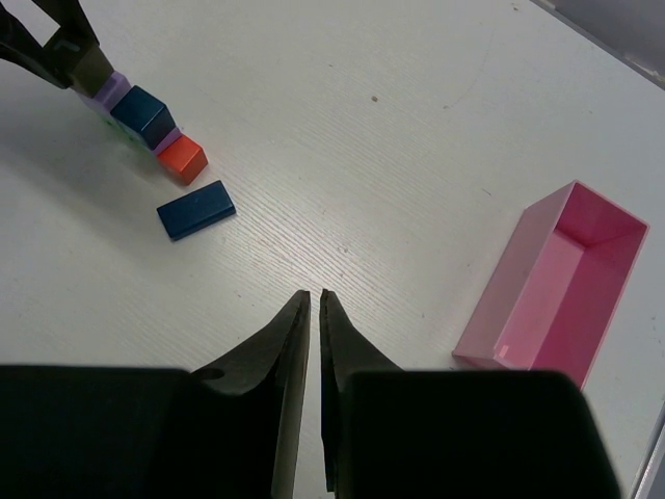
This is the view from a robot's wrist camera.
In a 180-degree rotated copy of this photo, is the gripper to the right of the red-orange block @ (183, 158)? no
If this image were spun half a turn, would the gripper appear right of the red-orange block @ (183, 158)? no
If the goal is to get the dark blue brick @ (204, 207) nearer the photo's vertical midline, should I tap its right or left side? left
